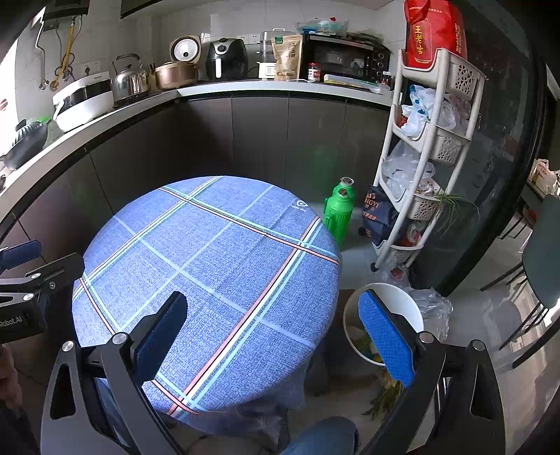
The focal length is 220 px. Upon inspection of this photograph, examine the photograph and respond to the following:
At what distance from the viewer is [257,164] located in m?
1.211

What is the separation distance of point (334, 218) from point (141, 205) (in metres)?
0.804

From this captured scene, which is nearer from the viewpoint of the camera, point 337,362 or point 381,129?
point 337,362

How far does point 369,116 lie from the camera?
0.953 meters

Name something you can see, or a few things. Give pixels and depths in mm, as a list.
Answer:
- white plastic trash bucket (403, 298): 421 mm

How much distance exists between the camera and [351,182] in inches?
40.11

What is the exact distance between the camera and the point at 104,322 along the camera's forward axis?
254 mm

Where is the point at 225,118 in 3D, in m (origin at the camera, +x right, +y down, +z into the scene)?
(-0.273, -0.637, 1.031)

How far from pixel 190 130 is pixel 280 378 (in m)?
1.260

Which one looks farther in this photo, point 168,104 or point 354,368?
point 168,104

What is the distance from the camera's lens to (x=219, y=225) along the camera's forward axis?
1.438ft

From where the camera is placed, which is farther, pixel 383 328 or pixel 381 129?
pixel 381 129

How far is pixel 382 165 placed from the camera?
3.008 ft

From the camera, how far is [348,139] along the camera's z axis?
106.0 cm

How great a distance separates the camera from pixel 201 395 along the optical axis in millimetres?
203

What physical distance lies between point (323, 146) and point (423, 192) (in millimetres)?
605

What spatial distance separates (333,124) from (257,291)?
1.026 meters

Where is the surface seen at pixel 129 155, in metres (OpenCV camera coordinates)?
(-0.594, -0.324, 0.683)
